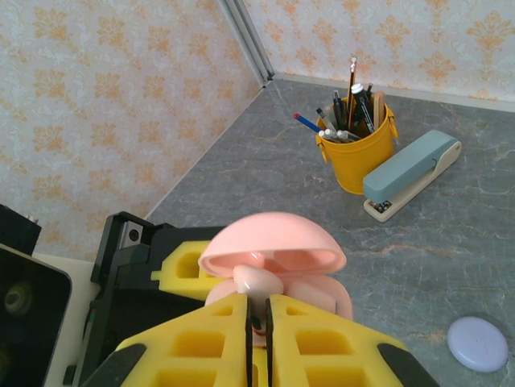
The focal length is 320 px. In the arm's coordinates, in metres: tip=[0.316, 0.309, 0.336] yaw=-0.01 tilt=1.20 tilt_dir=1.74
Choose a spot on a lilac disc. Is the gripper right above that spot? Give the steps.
Lilac disc: at (478, 344)
Where the gripper would land: (261, 309)
Offset right in the picture: about 0.095 m
Offset up in the picture: about 0.051 m, ignoring height (the point only appears below the landing spot because of the viewpoint)
Picture right, in the arm's axes = (cos(yaw), sin(yaw)) = (cos(-0.01), sin(-0.01)) = (1.000, -0.010)
Picture up, in the arm's axes = (-sin(yaw), cos(yaw)) = (0.010, 1.000)
Move = offset right * picture right + offset up * picture up = 0.095 * (1.000, -0.010) + 0.051 * (0.010, 1.000) = (0.096, 0.050) m
Target = tip + move = (0.316, 0.309) + (0.096, 0.050) = (0.412, 0.359) m
Distance to move = sqrt(0.096^2 + 0.050^2) = 0.108 m
Lined up (within 0.02 m)? 0.108 >= 0.02, so no
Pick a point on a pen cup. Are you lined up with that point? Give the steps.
Pen cup: at (352, 160)
Where the gripper would land: (261, 309)
Offset right in the picture: about 0.029 m
Offset up in the picture: about 0.271 m
Picture right, in the arm's axes = (cos(yaw), sin(yaw)) = (cos(-0.01), sin(-0.01)) = (1.000, -0.010)
Picture up, in the arm's axes = (-sin(yaw), cos(yaw)) = (0.010, 1.000)
Move = offset right * picture right + offset up * picture up = 0.029 * (1.000, -0.010) + 0.271 * (0.010, 1.000) = (0.032, 0.271) m
Target = tip + move = (0.316, 0.309) + (0.032, 0.271) = (0.348, 0.580) m
Distance to move = sqrt(0.032^2 + 0.271^2) = 0.273 m
Lined up (within 0.02 m)? 0.273 >= 0.02, so no
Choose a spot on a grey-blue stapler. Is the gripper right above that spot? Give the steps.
Grey-blue stapler: at (396, 181)
Where the gripper would land: (261, 309)
Offset right in the picture: about 0.074 m
Offset up in the picture: about 0.237 m
Picture right, in the arm's axes = (cos(yaw), sin(yaw)) = (cos(-0.01), sin(-0.01)) = (1.000, -0.010)
Picture up, in the arm's axes = (-sin(yaw), cos(yaw)) = (0.010, 1.000)
Move = offset right * picture right + offset up * picture up = 0.074 * (1.000, -0.010) + 0.237 * (0.010, 1.000) = (0.076, 0.236) m
Target = tip + move = (0.316, 0.309) + (0.076, 0.236) = (0.392, 0.545) m
Distance to move = sqrt(0.076^2 + 0.236^2) = 0.248 m
Lined up (within 0.02 m)? 0.248 >= 0.02, so no
